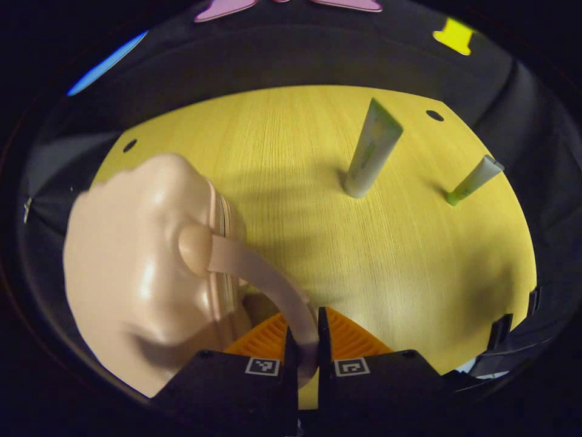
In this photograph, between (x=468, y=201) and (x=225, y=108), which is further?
(x=225, y=108)

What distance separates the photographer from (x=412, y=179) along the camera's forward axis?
0.778 ft

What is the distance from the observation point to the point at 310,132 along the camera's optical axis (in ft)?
0.931

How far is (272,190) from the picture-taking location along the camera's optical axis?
0.794 feet

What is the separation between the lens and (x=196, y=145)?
29.0cm

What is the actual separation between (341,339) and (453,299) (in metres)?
0.200

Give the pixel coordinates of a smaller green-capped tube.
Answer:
(475, 179)

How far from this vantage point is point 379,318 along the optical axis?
0.554 ft

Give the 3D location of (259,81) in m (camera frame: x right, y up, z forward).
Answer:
(-0.082, 0.355, 0.336)

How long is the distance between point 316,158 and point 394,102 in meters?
0.296

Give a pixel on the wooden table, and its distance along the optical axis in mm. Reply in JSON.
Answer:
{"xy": [310, 243], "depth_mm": 211}

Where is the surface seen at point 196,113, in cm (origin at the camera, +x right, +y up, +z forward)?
(-22.0, 26.7, 33.9)

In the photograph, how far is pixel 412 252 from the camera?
19.6cm

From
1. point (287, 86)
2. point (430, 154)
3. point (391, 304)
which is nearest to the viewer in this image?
point (391, 304)

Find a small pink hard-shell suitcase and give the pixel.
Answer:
[134, 273]

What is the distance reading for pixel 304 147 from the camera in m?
0.270

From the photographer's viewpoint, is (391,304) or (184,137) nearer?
(391,304)

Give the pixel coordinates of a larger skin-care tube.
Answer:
(372, 149)

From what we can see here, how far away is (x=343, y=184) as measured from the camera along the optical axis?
0.787 ft

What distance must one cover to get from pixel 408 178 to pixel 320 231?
0.526 ft

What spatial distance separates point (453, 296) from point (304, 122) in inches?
14.89
